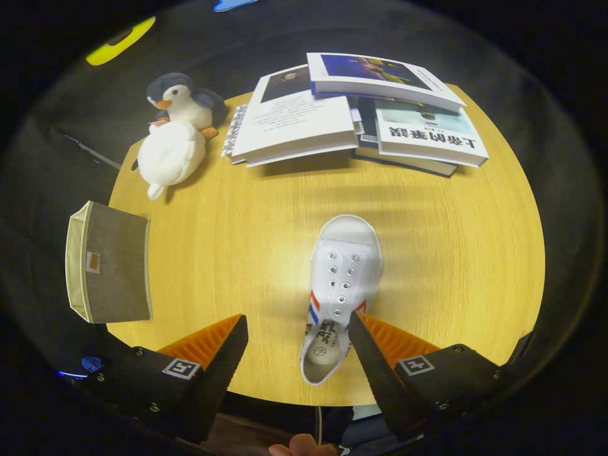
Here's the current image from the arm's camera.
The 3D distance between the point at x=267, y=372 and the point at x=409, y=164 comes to 44.4 centimeters.
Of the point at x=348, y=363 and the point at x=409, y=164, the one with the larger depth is the point at x=409, y=164.
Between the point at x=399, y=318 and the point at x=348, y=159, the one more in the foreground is the point at x=399, y=318.
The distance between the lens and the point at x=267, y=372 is 26.0 centimeters.
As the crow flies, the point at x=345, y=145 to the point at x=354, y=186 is 8.1 centimeters.
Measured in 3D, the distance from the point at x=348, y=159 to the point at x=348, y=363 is 36.0 centimeters.
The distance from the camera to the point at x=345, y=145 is 23.9 centimeters.
